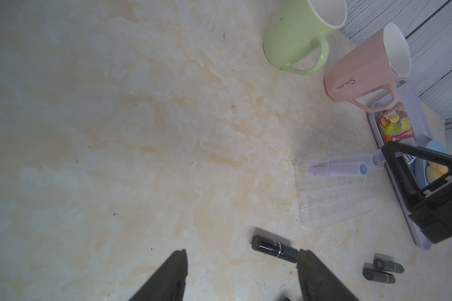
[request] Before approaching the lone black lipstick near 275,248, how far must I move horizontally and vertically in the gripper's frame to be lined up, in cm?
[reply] Right: 5.2cm, down: 12.0cm.
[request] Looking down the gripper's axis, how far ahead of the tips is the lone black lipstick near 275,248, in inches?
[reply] 3.7in.
